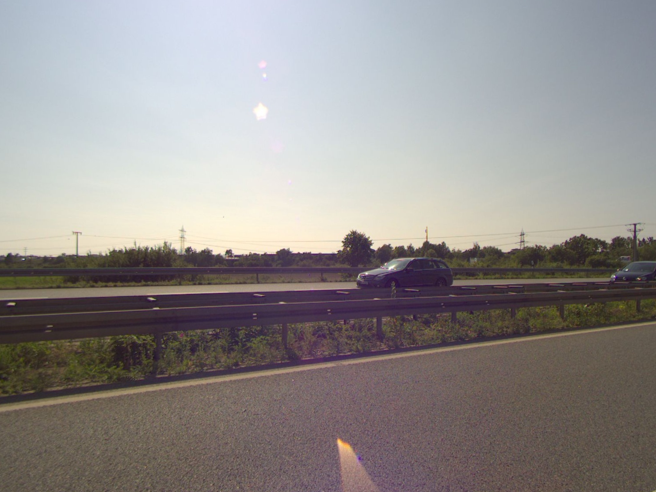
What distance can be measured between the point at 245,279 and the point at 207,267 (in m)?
1.94

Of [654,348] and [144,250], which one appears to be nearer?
[654,348]

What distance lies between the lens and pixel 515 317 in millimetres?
10357

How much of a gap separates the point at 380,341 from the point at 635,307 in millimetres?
10103

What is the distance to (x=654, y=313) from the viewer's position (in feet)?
40.0

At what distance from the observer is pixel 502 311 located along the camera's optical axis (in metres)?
11.2

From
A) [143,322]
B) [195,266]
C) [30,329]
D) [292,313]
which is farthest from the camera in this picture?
[195,266]

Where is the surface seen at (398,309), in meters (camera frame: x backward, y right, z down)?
(-8.00, 1.28, 1.12)

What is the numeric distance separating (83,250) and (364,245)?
58.0 feet

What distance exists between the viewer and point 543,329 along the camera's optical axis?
9108 millimetres

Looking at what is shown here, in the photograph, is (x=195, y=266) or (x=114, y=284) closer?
(x=114, y=284)

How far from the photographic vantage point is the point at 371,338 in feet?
26.2

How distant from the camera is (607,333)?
8.77 metres

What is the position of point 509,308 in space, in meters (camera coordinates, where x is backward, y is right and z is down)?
(-10.36, 4.20, 1.41)

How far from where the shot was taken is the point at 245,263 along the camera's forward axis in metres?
22.2

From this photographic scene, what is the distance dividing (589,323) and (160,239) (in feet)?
65.1

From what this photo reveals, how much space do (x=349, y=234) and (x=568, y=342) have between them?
23.3m

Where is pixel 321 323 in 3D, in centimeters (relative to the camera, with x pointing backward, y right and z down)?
(-829, -14, 142)

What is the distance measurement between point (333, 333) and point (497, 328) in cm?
342

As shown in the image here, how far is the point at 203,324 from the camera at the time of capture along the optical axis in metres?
5.97

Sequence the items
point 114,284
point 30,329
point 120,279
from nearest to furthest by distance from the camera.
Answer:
1. point 30,329
2. point 114,284
3. point 120,279

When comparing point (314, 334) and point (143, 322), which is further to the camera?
point (314, 334)

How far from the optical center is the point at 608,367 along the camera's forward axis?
20.0 feet
